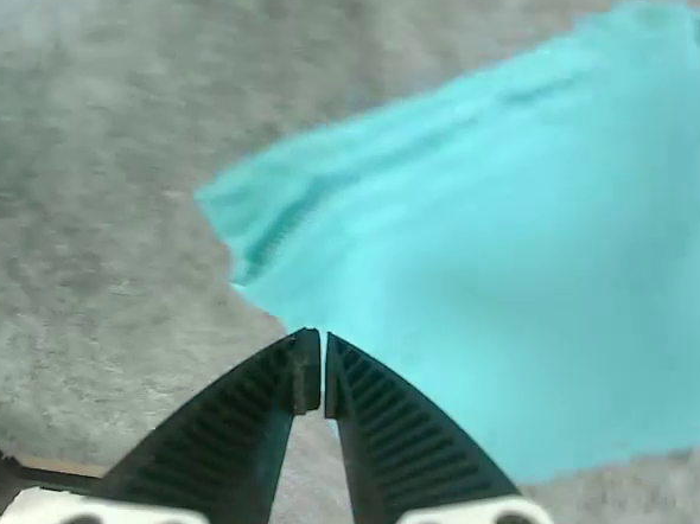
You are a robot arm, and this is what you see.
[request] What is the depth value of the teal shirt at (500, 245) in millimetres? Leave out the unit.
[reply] 184
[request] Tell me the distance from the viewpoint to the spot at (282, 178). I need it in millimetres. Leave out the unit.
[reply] 181
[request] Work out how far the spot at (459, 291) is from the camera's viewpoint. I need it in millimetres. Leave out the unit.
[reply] 191
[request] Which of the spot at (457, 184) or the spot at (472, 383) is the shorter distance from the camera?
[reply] spot at (457, 184)
